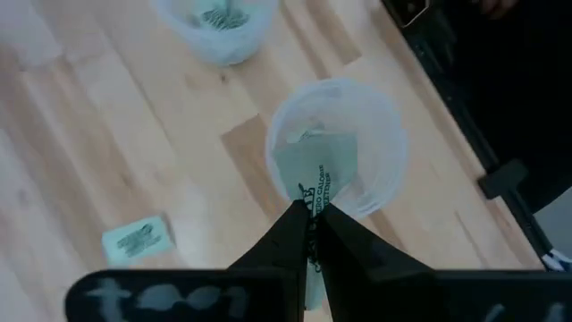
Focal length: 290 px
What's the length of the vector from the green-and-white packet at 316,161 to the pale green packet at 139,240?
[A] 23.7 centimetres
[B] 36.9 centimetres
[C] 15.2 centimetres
[A]
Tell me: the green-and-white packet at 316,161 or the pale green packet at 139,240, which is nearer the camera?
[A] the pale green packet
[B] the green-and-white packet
[B]
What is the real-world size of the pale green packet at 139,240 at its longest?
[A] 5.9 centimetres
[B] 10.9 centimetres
[A]
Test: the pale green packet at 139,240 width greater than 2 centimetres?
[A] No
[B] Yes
[B]
